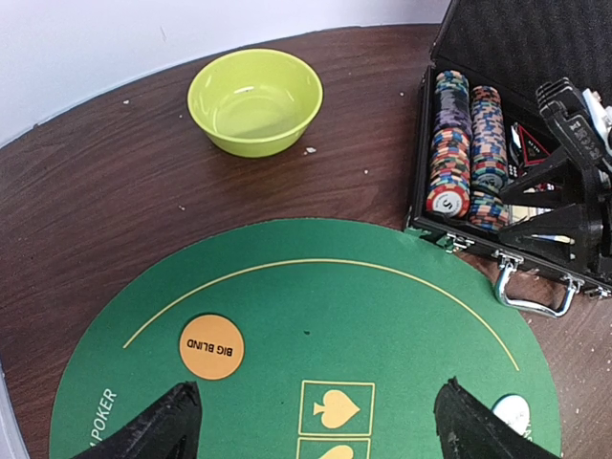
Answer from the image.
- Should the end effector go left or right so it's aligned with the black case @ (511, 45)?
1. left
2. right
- 2. right
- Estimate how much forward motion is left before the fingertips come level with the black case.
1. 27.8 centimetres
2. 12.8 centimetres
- 1. 27.8 centimetres
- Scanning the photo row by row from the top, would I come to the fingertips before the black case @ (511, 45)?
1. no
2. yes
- 1. no
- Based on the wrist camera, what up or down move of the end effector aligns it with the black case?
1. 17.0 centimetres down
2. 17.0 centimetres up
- 2. 17.0 centimetres up
